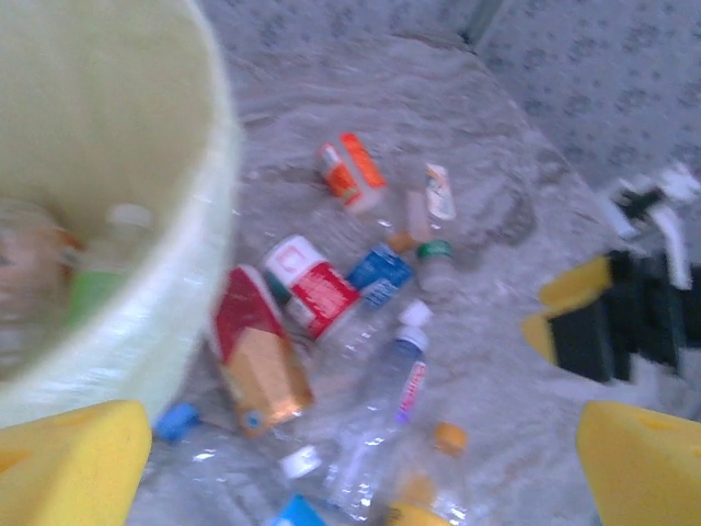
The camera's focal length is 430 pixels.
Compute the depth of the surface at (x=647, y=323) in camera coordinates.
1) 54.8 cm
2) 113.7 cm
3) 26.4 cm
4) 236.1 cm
3) 26.4 cm
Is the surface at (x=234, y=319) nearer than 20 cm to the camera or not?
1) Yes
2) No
2) No
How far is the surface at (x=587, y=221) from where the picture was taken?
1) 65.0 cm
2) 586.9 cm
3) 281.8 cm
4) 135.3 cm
1) 65.0 cm
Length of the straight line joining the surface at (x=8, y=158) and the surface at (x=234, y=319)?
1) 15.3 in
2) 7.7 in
2) 7.7 in
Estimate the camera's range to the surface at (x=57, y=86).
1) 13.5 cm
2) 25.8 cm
2) 25.8 cm
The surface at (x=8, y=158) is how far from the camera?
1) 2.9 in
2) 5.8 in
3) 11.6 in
3) 11.6 in
